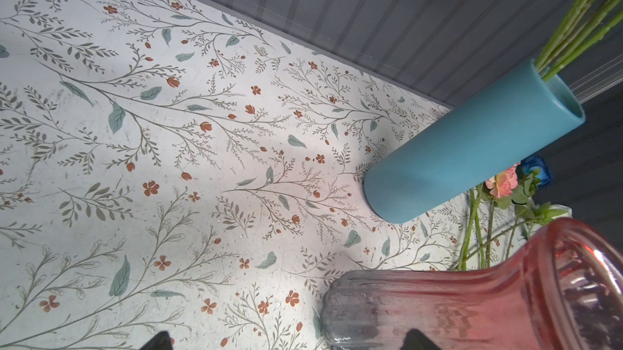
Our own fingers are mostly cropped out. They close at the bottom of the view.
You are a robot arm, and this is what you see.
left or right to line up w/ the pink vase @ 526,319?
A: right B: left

A

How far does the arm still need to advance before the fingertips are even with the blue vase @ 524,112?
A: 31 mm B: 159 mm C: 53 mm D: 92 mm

B

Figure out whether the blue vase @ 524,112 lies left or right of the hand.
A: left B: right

B

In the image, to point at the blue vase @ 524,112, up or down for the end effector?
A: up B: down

A

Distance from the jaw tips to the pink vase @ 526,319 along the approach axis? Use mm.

13 mm.

